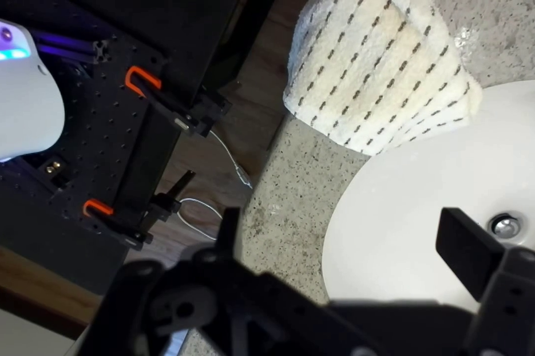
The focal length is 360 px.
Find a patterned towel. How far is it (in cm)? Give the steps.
Location: (376, 79)
Opposite edges: (288, 78), (474, 78)
Size in the image = 474 − 288 = 186 px
Actual size ≈ 17.6 cm
Depth = focal length × actual size ÷ size in the image = 360 × 17.6 ÷ 186 = 34.1 cm
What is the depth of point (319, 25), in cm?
35.6
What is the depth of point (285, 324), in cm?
8.0
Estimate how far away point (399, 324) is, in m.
0.09
